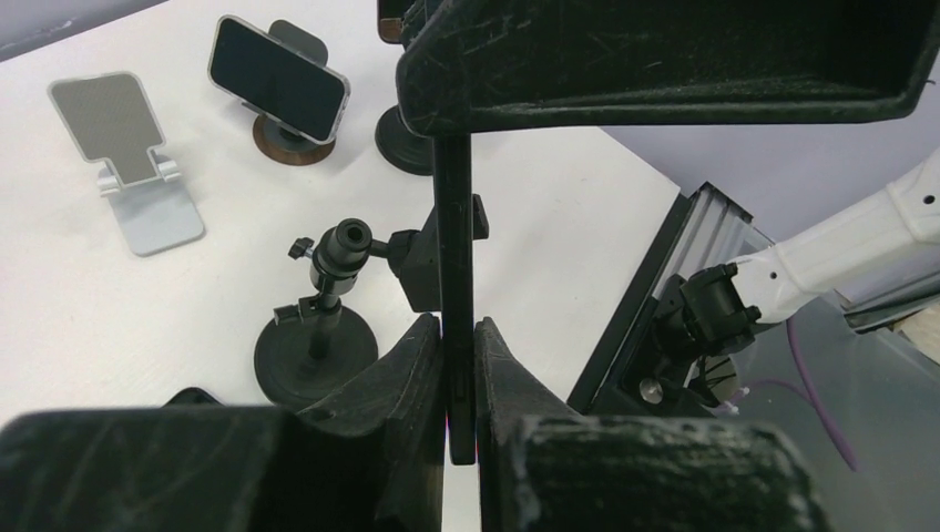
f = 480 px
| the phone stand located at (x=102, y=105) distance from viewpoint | 40.2 centimetres |
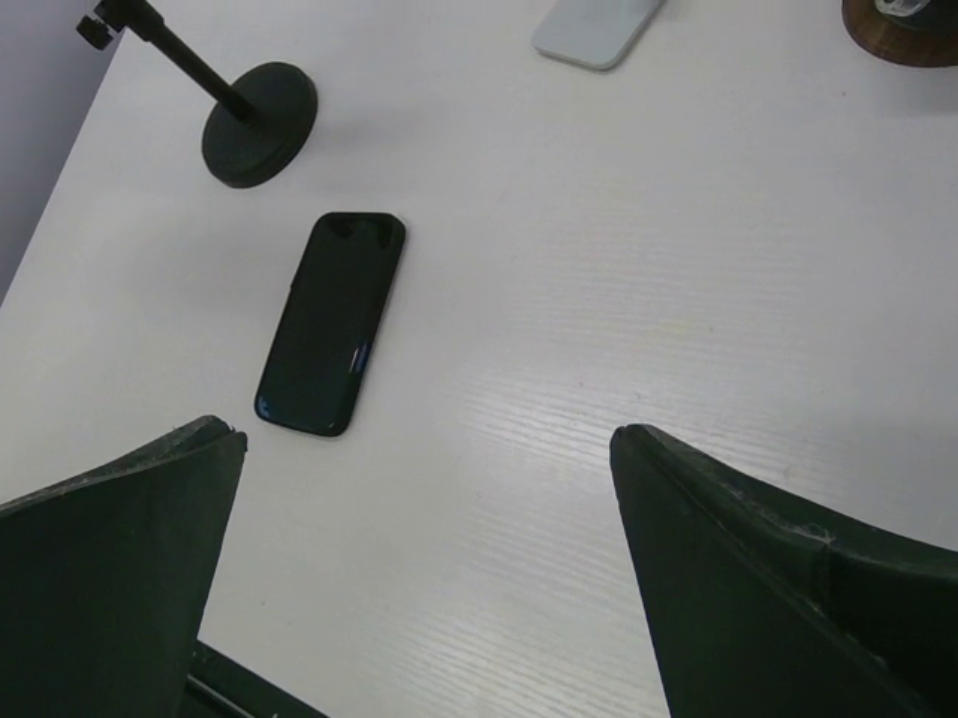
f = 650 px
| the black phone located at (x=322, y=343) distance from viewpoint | 41.8 centimetres |
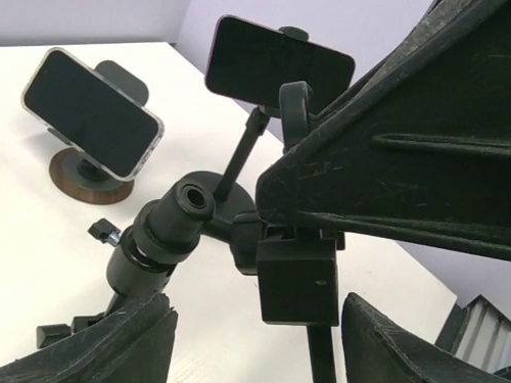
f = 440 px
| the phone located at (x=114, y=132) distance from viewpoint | 44.6 centimetres |
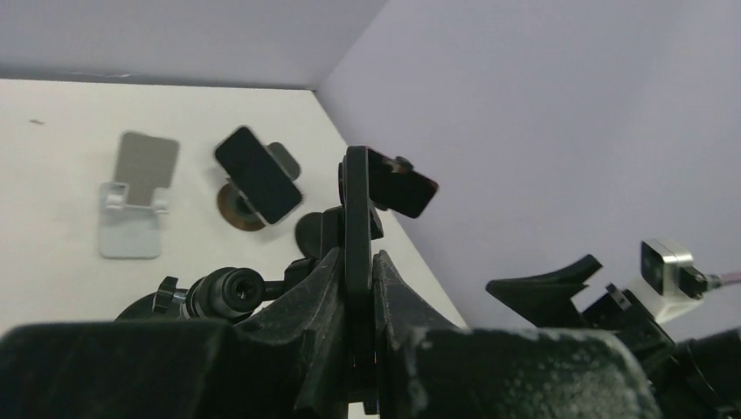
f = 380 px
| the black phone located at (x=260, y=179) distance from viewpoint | 56.4 centimetres |
